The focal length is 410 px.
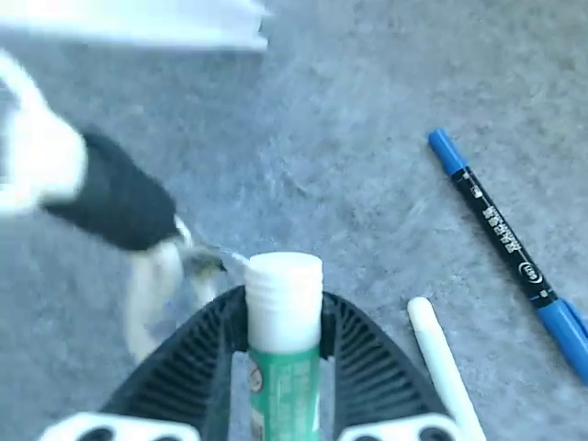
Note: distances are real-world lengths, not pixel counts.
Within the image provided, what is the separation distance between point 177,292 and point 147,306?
0.049ft

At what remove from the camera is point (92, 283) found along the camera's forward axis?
199mm

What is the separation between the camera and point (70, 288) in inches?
7.78

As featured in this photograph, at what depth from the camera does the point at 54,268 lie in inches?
7.89

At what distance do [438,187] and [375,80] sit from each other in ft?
0.24

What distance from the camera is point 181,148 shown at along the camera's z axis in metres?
0.22

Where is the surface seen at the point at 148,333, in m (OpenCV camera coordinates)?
(-0.072, 0.052, 0.192)

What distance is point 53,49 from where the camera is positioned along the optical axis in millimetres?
235

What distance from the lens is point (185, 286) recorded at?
0.20 meters

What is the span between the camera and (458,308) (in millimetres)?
196

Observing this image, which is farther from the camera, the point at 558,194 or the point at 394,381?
the point at 558,194

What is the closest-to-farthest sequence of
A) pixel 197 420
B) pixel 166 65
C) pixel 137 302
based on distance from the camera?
pixel 197 420
pixel 137 302
pixel 166 65

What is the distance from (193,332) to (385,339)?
0.05m

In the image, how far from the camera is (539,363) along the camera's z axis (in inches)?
7.44

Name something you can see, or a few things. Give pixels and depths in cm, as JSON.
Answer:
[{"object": "white stick", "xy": [441, 368], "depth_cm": 18.4}, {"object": "blue-capped black pen", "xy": [501, 234], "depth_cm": 19.9}, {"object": "green glue stick", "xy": [283, 304], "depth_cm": 10.9}]

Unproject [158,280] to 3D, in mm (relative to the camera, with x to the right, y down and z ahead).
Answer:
(-70, 28, 197)

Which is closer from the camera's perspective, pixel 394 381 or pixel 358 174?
pixel 394 381

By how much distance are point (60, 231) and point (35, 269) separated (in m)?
0.02
